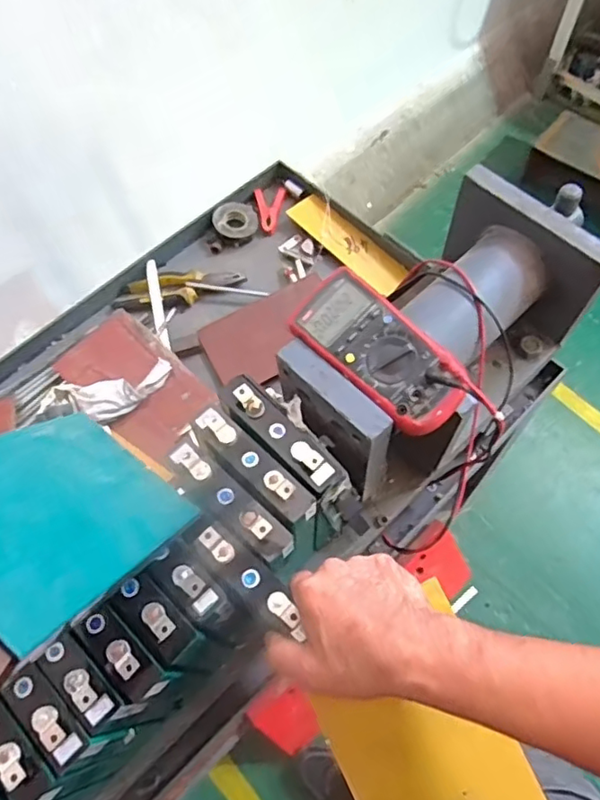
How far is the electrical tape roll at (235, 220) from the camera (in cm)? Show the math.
Edge pixels: (211, 220), (258, 220)
Physical span ≈ 8.1 cm
Span in the image = 258 - 211 = 47 px
Focal length ≈ 580 px
Distance from the camera = focal length * physical span / span in the image = 580 * 8.1 / 47 = 100.0 cm
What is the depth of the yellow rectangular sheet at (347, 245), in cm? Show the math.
Edge pixels: (297, 203), (398, 285)
Physical span ≈ 21.9 cm
Span in the image = sqrt((398 - 297)^2 + (285 - 203)^2) = 130 px
Distance from the camera = focal length * physical span / span in the image = 580 * 21.9 / 130 = 97.7 cm
